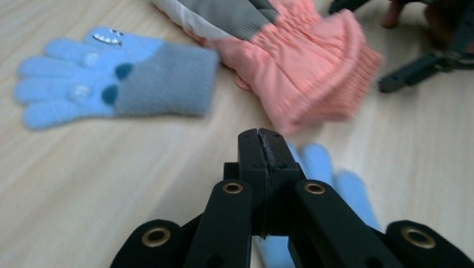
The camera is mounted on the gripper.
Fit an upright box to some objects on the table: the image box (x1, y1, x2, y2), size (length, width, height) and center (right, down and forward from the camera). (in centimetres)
1. blue knit glove: [15, 27, 219, 130]; [13.3, 8.2, 1.8]; [-8.2, -4.7, 17.2] cm

